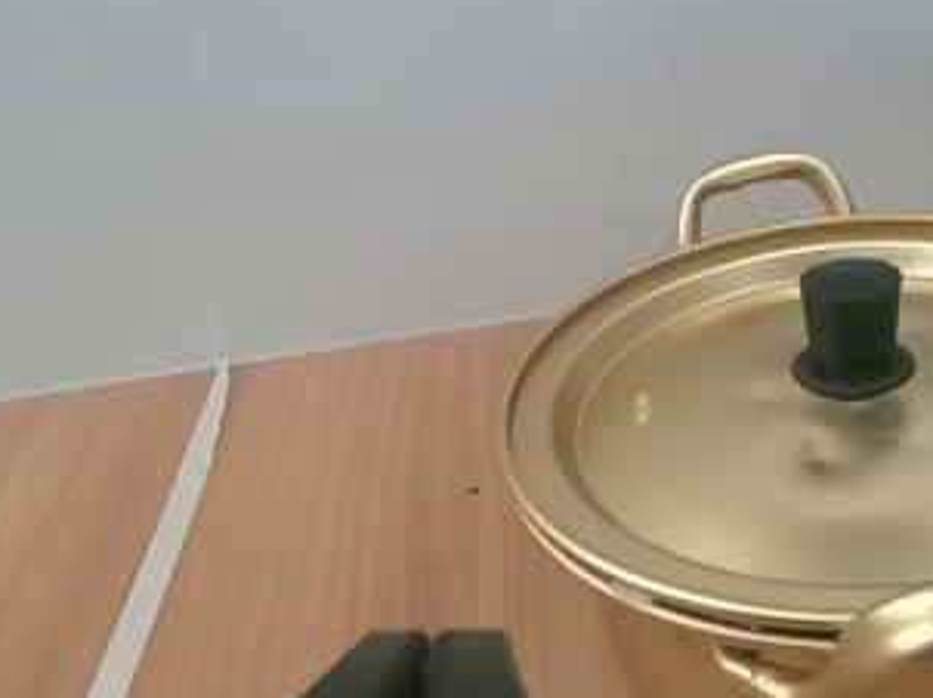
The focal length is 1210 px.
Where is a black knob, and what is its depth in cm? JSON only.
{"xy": [851, 328], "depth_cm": 26.9}
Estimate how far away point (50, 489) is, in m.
0.450
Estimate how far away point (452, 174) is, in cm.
47.2
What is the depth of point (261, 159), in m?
0.465
